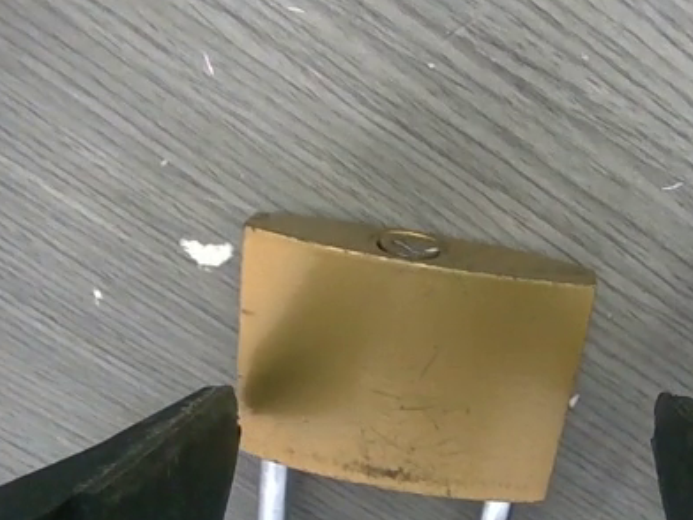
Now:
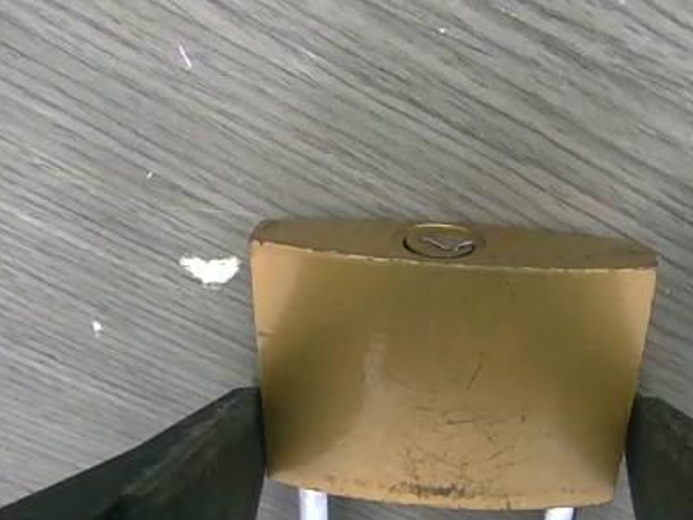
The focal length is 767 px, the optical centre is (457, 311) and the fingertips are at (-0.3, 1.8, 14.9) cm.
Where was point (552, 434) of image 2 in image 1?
[492, 428]
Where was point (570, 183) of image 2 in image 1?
[529, 208]
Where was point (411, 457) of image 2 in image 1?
[364, 437]
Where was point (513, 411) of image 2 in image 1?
[459, 403]
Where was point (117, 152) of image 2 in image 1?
[138, 140]
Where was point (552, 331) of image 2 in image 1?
[500, 331]
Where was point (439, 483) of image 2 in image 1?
[388, 465]
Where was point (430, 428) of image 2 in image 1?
[384, 412]
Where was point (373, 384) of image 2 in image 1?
[337, 366]
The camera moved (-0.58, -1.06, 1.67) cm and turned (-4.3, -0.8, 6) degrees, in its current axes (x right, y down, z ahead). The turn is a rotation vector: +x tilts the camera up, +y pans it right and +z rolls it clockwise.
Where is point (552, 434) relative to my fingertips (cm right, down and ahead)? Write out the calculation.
Match in image 1: (492, 428)
Lens distortion: small
Corrected for the turn = (492, 428) rotated by (4.3, 0.8, -6) degrees = (511, 365)
Parallax in y = 365 - 434 = -69 px
Pixels from centre = 365 - 311 = 54 px
Depth = (focal length * move down - pixels from centre * move ahead) / parallax = (767 * (-1.06) - 54 * 1.67) / (-69) = (-813.02 - 90.18) / (-69) = -903.2 / (-69) = 13.1 cm
Right of the camera = (x - centre x) * depth / focal length = (552 - 457) * 13.1 / 767 = 1.6 cm
Down from the camera = (y - centre y) * depth / focal length = (434 - 311) * 13.1 / 767 = 2.1 cm
Offset = (right, down, depth) - fingertips = (1.6, 2.1, 13.1) - (-0.3, 1.8, 14.9) = (1.9, 0.3, -1.8) cm
Would the fingertips close on that exact spot? maybe
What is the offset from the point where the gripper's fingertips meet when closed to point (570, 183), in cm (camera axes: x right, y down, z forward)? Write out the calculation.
Match in image 1: (529, 208)
Lens distortion: small
Corrected for the turn = (529, 208) rotated by (4.3, 0.8, -6) degrees = (526, 141)
Parallax in x = 526 - 570 = -44 px
Pixels from centre = 526 - 457 = 69 px
Depth = (focal length * move right - pixels from centre * move ahead) / parallax = (767 * (-0.58) - 69 * 1.67) / (-44) = (-444.86 - 115.23) / (-44) = -560.09 / (-44) = 12.7 cm
Right of the camera = (x - centre x) * depth / focal length = (570 - 457) * 12.7 / 767 = 1.9 cm
Down from the camera = (y - centre y) * depth / focal length = (183 - 311) * 12.7 / 767 = -2.1 cm
Offset = (right, down, depth) - fingertips = (1.9, -2.1, 12.7) - (-0.3, 1.8, 14.9) = (2.2, -3.9, -2.2) cm
Would the fingertips close on that exact spot? no
